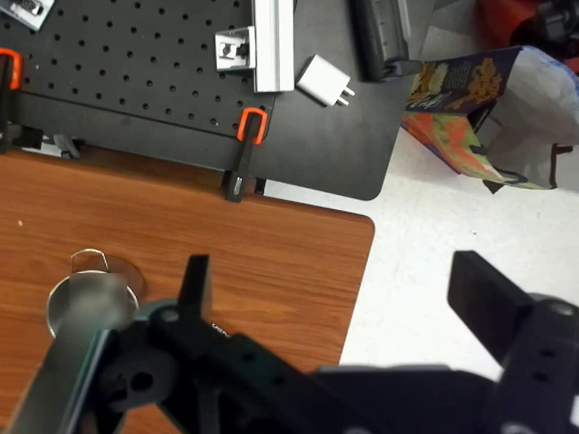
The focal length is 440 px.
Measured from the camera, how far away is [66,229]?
0.491 m

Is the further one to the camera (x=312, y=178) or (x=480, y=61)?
(x=480, y=61)

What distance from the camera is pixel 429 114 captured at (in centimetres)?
105.8

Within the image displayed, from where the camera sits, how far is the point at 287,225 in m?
0.526

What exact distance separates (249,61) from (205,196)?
0.155m

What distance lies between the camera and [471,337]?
5.095 ft

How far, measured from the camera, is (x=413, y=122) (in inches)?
48.58

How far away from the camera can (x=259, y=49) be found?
0.455m

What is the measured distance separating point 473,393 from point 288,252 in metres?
0.446

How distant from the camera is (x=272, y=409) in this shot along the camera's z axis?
0.255 ft

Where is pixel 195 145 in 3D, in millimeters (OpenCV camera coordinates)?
(-109, -82, 503)

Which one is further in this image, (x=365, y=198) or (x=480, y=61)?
(x=480, y=61)

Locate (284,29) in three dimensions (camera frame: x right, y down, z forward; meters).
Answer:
(-0.005, -0.193, 0.456)

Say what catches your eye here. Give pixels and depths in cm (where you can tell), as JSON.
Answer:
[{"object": "marker", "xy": [219, 330]}, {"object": "pot", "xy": [58, 304], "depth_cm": 44.9}]

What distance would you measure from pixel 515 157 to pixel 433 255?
496mm

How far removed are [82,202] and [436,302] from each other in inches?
50.54

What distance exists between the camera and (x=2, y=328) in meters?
0.507

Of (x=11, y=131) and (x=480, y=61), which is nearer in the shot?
(x=11, y=131)
